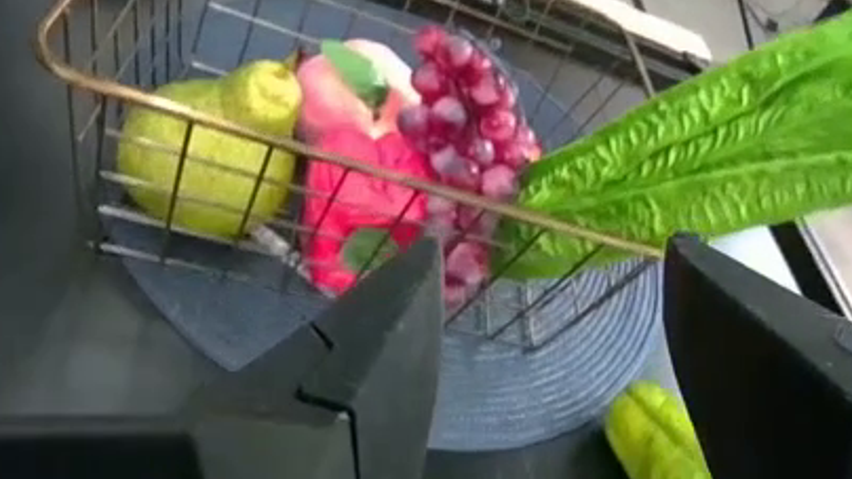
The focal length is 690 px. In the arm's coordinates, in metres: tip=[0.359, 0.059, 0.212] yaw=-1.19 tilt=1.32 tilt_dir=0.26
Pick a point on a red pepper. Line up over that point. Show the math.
Red pepper: pixel (370, 203)
Where the gripper would land: below the image
Gap right in the image ≈ -0.010 m
Gap up in the image ≈ 0.170 m
Image right, in the arm's axes = (cos(yaw), sin(yaw)) = (cos(-1.19), sin(-1.19)) = (0.372, -0.928)
Image up, in the arm's axes = (-sin(yaw), cos(yaw)) = (0.928, 0.372)
Move = gap right × image right + gap up × image up = -0.010 × (0.372, -0.928) + 0.170 × (0.928, 0.372) = (0.154, 0.073) m
Goal = tip + move = (0.359, 0.059) + (0.154, 0.073) = (0.513, 0.132) m
Distance to move = √(0.154² + 0.073²) = 0.170 m
Already lined up (within 0.02 m)? 0.170 ≥ 0.02, so no
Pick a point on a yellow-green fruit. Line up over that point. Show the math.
Yellow-green fruit: pixel (252, 98)
Where the gripper would land: below the image
Gap right in the image ≈ -0.075 m
Gap up in the image ≈ 0.179 m
Image right, in the arm's axes = (cos(yaw), sin(yaw)) = (cos(-1.19), sin(-1.19)) = (0.372, -0.928)
Image up, in the arm's axes = (-sin(yaw), cos(yaw)) = (0.928, 0.372)
Move = gap right × image right + gap up × image up = -0.075 × (0.372, -0.928) + 0.179 × (0.928, 0.372) = (0.138, 0.136) m
Goal = tip + move = (0.359, 0.059) + (0.138, 0.136) = (0.497, 0.195) m
Distance to move = √(0.138² + 0.136²) = 0.194 m
Already lined up (within 0.02 m)? 0.194 ≥ 0.02, so no
